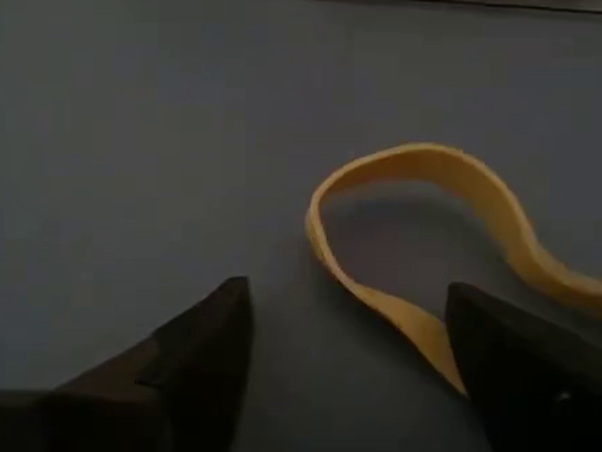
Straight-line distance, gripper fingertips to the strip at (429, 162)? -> The gap is 4.6 cm.
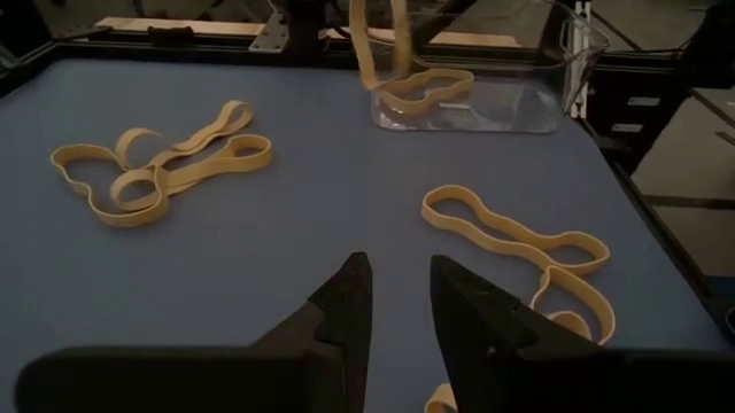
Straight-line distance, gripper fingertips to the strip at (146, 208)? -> The gap is 30.4 cm.
